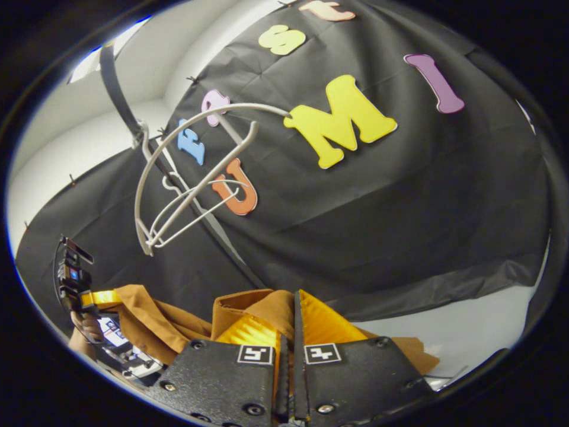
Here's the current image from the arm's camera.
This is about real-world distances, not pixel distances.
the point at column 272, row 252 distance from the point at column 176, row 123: 45.4 inches
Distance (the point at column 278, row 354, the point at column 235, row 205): 39.5 inches
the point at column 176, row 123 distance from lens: 39.2 inches
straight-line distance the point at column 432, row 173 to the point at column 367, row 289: 30.7 inches
